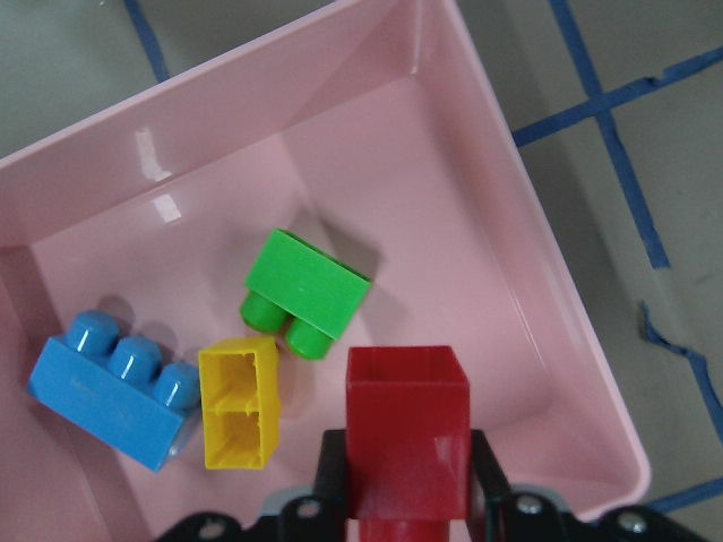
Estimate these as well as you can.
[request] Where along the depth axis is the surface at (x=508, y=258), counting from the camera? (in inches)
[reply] 11.7
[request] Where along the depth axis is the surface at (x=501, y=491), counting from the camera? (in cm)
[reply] 12.0
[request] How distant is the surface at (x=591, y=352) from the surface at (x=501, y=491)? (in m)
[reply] 0.121
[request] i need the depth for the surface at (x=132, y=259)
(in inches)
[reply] 13.3
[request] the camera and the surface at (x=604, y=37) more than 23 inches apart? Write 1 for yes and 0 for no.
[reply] 0
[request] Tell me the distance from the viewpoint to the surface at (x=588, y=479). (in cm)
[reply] 23.9
